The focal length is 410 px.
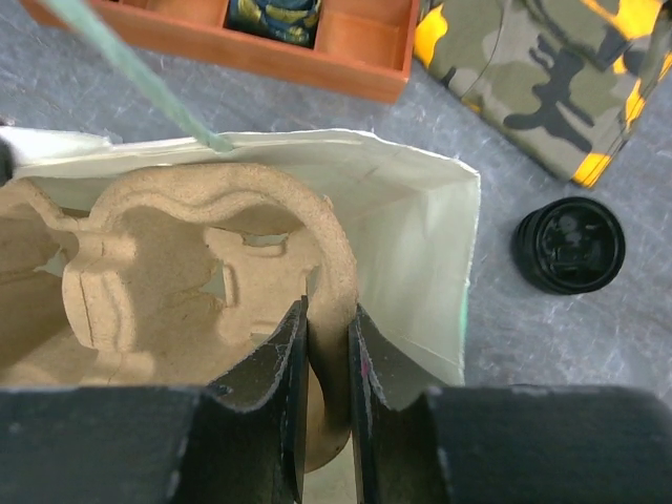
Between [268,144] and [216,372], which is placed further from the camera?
[216,372]

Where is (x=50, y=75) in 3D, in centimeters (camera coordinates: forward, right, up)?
(37.4, -26.1, 16.4)

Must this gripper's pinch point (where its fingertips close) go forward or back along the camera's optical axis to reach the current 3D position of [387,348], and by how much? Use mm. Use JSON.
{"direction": "back", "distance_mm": 50}

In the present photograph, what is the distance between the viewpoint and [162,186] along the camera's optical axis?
0.127 meters

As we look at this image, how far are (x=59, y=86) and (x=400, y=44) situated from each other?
1.078 ft

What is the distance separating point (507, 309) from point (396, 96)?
0.789 ft

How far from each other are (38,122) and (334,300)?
1.271 ft

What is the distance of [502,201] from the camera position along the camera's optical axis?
1.408 ft

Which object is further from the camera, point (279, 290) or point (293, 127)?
point (293, 127)

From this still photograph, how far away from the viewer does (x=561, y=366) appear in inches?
16.26

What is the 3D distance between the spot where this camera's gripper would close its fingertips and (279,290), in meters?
0.029

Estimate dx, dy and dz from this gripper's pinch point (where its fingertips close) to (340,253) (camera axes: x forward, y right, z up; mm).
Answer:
(-33, 4, 21)

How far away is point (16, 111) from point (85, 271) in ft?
1.060

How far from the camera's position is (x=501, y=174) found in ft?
1.422

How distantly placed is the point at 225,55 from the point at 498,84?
0.271 meters

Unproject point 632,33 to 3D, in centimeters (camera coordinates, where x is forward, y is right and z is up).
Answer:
(43.1, 31.7, 23.3)

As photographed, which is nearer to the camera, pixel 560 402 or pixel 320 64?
pixel 560 402

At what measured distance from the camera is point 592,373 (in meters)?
0.418

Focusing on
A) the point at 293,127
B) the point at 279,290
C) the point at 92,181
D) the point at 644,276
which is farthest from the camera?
the point at 644,276

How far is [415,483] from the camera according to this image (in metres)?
0.043

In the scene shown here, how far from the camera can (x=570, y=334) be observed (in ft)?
1.377

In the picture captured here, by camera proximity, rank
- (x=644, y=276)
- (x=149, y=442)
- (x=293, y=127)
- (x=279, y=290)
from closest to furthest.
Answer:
1. (x=149, y=442)
2. (x=279, y=290)
3. (x=293, y=127)
4. (x=644, y=276)

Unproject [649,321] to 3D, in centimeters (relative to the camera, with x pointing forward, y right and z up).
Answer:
(43.7, 33.9, -7.4)

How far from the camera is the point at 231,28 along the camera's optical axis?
1.214 feet

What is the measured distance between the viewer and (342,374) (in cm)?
12.4

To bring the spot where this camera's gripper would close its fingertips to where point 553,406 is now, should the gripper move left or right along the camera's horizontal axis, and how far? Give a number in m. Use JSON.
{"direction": "right", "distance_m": 0.020}

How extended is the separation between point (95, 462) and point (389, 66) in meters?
0.455
